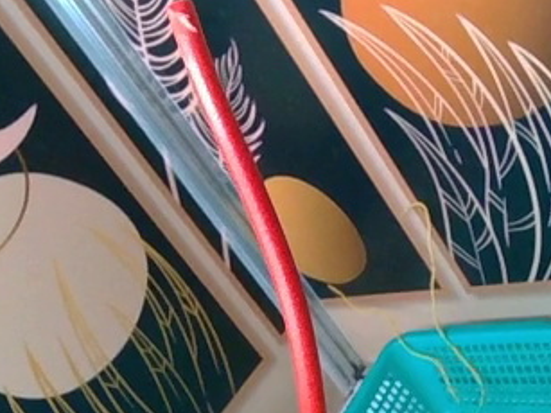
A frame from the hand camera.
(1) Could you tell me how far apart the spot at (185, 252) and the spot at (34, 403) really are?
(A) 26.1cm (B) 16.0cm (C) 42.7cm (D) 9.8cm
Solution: (A) 26.1cm
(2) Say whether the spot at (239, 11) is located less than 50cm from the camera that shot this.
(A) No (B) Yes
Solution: (A) No
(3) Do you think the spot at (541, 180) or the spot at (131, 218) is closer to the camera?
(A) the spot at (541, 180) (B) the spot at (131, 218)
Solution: (A) the spot at (541, 180)
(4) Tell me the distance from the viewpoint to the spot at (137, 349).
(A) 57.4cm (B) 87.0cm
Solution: (B) 87.0cm
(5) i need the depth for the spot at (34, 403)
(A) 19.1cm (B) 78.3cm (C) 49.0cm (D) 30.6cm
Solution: (B) 78.3cm
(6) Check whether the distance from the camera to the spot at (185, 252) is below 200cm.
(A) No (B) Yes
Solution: (B) Yes
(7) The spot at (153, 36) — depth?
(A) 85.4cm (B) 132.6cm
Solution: (A) 85.4cm
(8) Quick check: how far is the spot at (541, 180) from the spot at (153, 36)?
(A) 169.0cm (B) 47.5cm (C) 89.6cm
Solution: (B) 47.5cm
